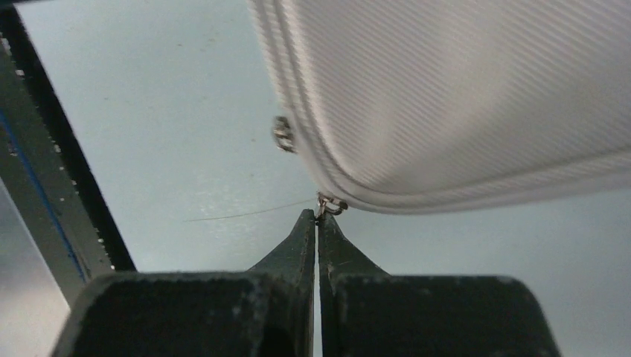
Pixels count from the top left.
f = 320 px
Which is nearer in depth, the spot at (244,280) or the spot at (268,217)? The spot at (244,280).
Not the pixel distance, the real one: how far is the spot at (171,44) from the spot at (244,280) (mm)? 249 millimetres.
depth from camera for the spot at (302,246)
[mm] 98 millimetres.
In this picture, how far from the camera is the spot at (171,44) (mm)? 234 millimetres.
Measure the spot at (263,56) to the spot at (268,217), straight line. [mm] 118 millimetres.
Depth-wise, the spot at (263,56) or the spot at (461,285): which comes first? The spot at (461,285).
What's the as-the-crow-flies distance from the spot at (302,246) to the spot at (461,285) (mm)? 68 millimetres.
